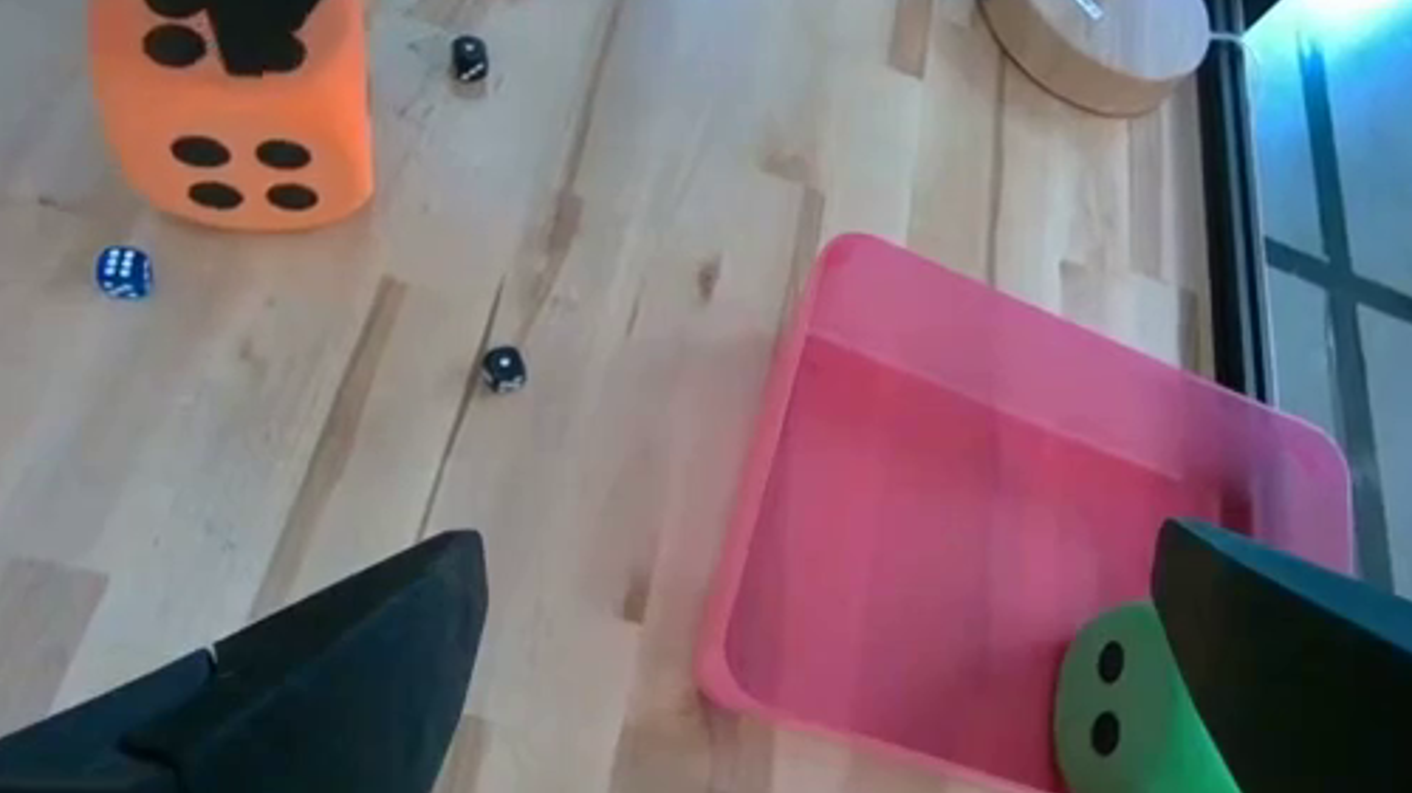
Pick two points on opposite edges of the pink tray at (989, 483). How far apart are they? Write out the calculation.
True size ≈ 18.9 cm
Opposite edges: (936, 767), (1114, 343)
Size in the image = √((1114 − 936)² + (767 − 343)²) = 460 px
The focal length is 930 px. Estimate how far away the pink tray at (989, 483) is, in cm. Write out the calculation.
Distance from the camera = focal length × true size ÷ size in the image = 930 × 18.9 ÷ 460 = 38.2 cm
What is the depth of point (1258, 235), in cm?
51.8
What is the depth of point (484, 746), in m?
0.32
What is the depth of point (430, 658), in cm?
9.2
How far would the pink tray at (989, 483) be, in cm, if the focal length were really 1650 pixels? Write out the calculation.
Distance from the camera = focal length × true size ÷ size in the image = 1650 × 18.9 ÷ 460 = 67.8 cm
